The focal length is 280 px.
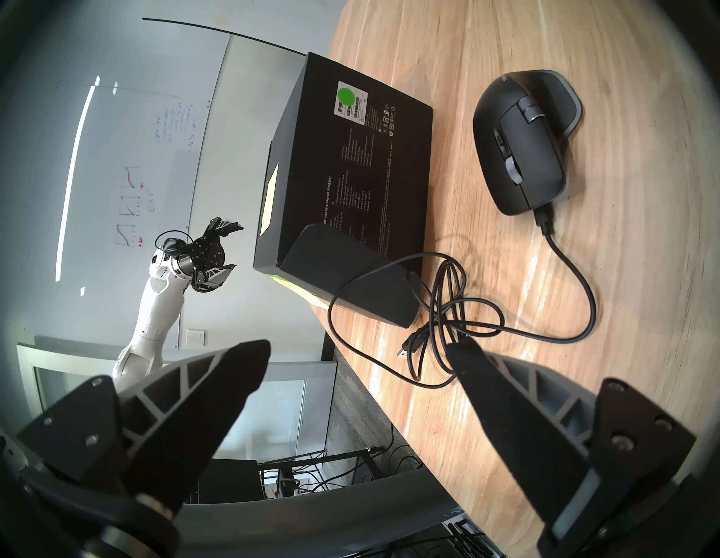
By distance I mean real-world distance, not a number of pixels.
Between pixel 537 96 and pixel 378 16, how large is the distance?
1.705 feet

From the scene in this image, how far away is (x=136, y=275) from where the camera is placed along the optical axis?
66.44 inches

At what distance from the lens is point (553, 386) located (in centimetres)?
6.5

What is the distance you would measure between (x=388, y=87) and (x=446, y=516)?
719 millimetres

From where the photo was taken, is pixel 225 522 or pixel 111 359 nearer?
pixel 225 522

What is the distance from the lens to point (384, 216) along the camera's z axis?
277 millimetres

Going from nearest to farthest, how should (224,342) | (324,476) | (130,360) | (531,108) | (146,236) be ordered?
1. (531,108)
2. (130,360)
3. (146,236)
4. (224,342)
5. (324,476)

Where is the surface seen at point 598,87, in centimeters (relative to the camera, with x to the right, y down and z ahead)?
(16.4, -12.4, 14.1)

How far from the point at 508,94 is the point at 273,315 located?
7.094 ft

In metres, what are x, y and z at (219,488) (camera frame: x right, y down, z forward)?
(-0.600, 0.954, 1.021)

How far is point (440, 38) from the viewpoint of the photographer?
303 millimetres

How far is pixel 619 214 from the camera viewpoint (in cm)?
13.5

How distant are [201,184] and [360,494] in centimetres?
201.1

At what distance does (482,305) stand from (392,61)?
0.422 metres

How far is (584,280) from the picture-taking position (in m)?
0.144

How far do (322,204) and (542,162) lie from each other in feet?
0.568

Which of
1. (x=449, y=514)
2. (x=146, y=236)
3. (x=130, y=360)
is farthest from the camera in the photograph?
(x=146, y=236)

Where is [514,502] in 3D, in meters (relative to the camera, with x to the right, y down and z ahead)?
(0.116, 0.170, 0.163)

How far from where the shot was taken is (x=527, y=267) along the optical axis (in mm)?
190

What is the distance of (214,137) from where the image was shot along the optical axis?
179.2 cm

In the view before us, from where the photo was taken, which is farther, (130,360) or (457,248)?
(130,360)

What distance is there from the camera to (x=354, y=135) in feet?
0.858

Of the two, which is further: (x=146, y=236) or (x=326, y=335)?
(x=326, y=335)
